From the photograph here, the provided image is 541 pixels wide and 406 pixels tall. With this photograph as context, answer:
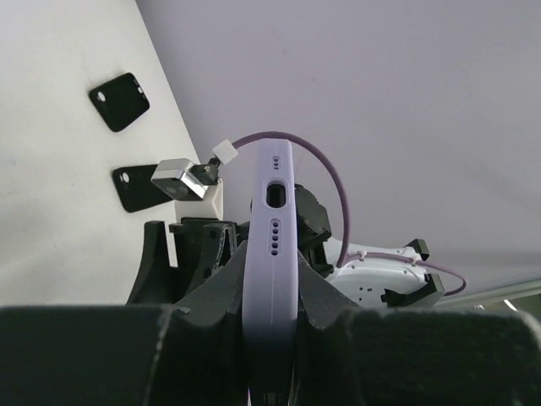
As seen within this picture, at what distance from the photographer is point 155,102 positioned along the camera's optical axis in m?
0.70

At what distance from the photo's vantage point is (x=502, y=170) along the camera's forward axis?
749 millimetres

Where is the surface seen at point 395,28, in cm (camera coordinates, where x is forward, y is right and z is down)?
(70.6, 26.4, -38.6)

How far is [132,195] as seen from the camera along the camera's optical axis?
1.755ft

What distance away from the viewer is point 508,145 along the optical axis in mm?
731

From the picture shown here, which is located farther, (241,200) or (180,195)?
(241,200)

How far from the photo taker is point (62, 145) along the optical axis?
440mm

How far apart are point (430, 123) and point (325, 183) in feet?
0.91

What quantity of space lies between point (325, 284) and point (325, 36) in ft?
2.52

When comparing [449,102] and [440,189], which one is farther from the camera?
[440,189]

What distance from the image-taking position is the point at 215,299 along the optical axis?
0.08 m

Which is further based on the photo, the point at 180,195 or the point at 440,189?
the point at 440,189

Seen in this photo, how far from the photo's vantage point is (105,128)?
1.741ft

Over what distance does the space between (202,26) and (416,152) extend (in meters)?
0.58

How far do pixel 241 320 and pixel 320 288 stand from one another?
24 millimetres

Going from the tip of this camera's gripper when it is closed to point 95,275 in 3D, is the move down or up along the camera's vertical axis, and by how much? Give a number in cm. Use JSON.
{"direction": "down", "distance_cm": 7.0}

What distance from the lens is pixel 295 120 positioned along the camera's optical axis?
80.4cm

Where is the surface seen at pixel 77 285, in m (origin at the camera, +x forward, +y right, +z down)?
(0.399, -0.236, 0.094)

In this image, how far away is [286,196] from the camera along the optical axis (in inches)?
4.00

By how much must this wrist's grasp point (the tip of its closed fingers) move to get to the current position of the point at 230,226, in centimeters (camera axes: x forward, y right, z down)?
(14.0, -3.5, -0.1)

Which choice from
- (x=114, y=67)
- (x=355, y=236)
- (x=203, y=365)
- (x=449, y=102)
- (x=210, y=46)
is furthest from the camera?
(x=355, y=236)

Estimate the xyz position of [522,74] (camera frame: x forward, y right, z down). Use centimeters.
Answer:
(68.6, 52.4, -28.0)

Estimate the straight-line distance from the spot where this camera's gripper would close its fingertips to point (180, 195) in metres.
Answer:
0.19

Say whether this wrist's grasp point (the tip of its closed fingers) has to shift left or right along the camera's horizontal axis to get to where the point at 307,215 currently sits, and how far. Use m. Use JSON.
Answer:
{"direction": "right", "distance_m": 0.037}

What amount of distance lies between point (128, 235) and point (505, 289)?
0.88 metres

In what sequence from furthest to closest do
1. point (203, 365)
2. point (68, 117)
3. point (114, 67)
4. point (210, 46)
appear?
point (210, 46)
point (114, 67)
point (68, 117)
point (203, 365)

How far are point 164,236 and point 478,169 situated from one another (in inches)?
28.78
